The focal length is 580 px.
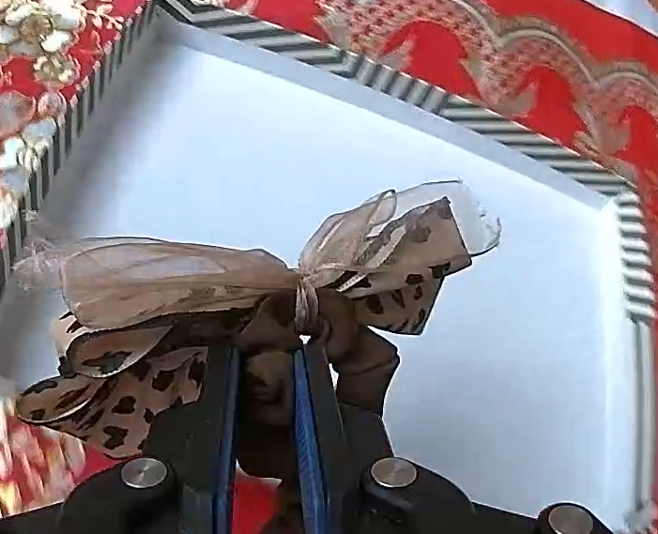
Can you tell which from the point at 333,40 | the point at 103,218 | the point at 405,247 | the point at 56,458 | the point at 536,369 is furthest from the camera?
the point at 333,40

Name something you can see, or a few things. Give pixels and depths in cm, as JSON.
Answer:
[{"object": "leopard bow", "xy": [242, 297], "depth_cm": 13.4}]

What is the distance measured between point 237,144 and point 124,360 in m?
0.193

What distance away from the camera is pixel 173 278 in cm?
13.0

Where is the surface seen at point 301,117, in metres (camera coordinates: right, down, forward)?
(-0.015, -0.084, 0.321)

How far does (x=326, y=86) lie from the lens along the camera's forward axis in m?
0.326

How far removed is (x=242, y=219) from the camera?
0.920ft

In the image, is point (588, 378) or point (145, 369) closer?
point (145, 369)

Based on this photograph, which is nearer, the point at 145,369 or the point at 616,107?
the point at 145,369

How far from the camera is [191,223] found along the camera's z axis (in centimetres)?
27.0

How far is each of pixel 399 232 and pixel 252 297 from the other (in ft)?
0.148

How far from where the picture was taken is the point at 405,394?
270mm

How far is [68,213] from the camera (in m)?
0.247

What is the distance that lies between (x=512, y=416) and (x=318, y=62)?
21.9 cm

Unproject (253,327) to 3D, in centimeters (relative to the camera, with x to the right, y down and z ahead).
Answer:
(-1.7, 1.4, 13.5)

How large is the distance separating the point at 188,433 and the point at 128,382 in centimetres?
4.7

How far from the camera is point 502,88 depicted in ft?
1.279

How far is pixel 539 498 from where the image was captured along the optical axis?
0.884ft
